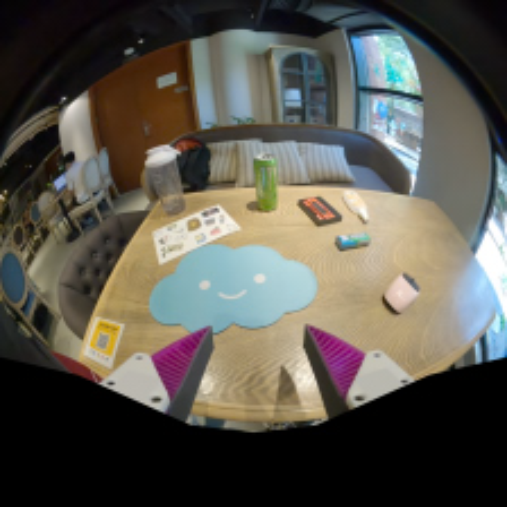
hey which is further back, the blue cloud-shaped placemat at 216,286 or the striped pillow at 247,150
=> The striped pillow.
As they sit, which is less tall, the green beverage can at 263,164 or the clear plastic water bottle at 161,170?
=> The green beverage can.
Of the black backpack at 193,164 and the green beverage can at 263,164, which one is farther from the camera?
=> The black backpack.
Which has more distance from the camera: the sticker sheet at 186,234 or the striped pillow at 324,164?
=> The striped pillow.
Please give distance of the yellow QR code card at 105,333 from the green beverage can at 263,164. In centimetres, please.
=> 53.0 cm.
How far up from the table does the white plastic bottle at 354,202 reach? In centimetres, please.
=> 2.2 cm.
